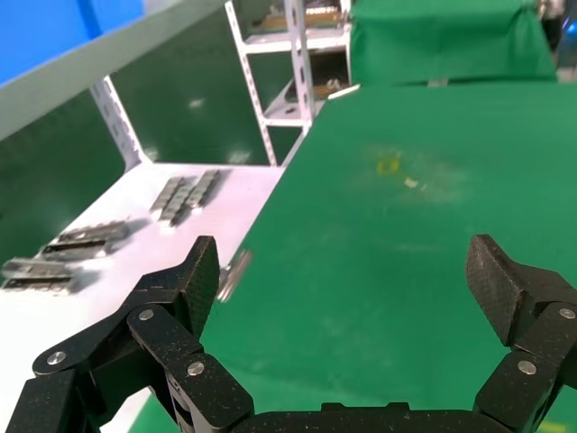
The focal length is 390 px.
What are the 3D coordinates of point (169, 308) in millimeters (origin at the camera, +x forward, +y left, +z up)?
(116, 35, -27)

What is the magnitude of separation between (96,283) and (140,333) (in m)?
0.624

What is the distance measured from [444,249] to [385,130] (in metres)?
0.289

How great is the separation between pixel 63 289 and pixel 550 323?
70.4 centimetres

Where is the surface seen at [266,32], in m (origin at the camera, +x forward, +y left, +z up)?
(1.592, 0.086, 0.743)

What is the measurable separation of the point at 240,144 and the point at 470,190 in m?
1.979

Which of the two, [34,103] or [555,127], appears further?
[555,127]

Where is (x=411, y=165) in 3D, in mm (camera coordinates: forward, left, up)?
(569, -182, 75)

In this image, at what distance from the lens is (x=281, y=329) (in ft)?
1.294

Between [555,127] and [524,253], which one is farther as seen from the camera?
[555,127]

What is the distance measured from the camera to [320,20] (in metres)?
1.545

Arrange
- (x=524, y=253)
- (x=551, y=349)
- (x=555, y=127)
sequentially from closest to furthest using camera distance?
(x=551, y=349), (x=524, y=253), (x=555, y=127)

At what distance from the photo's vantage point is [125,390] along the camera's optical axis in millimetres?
105

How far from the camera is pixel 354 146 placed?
63.4 centimetres

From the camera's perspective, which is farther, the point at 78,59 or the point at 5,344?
the point at 5,344

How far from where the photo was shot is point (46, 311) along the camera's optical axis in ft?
2.057

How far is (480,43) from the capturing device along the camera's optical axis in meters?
1.159

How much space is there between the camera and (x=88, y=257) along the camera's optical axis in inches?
27.99

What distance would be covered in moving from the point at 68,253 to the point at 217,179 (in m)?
0.305

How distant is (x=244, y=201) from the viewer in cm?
75.8

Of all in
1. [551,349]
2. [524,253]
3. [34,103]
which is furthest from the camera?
[524,253]

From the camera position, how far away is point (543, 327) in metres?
0.093

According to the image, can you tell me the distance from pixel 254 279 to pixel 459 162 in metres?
0.339
